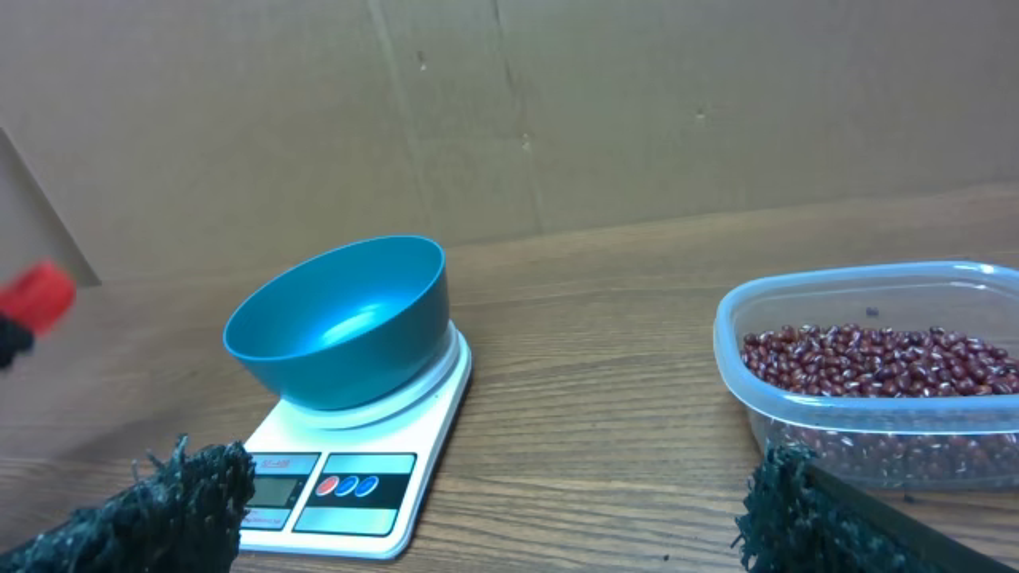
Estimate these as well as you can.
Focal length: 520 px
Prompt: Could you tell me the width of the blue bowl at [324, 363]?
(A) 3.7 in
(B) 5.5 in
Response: (B) 5.5 in

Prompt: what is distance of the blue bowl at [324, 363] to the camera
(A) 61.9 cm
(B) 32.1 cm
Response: (B) 32.1 cm

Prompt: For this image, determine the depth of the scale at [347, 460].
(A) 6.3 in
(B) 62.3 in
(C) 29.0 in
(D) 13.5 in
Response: (D) 13.5 in

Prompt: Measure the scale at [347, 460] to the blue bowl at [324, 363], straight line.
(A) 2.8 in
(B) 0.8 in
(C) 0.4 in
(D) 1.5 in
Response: (A) 2.8 in

